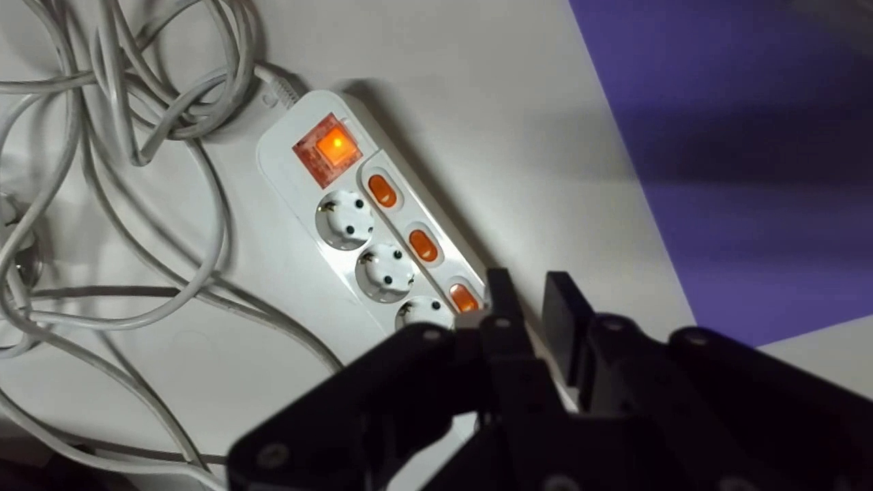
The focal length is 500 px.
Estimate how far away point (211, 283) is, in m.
0.38
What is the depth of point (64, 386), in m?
0.44
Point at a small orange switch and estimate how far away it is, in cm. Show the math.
Position in the image: (383, 191)
Edge pixels: (371, 176), (393, 205)
Apparent size = sqrt((393 - 371)^2 + (205 - 176)^2) = 36 px
Real size: about 2.2 cm
Depth = focal length * real size / apparent size = 500 * 2.2 / 36 = 30.6 cm
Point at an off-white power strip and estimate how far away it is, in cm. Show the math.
Position in the image: (401, 258)
Edge pixels: (322, 254), (420, 181)
Apparent size = sqrt((420 - 322)^2 + (254 - 181)^2) = 122 px
Real size: about 7.7 cm
Depth = focal length * real size / apparent size = 500 * 7.7 / 122 = 31.6 cm
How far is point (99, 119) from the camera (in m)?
0.38
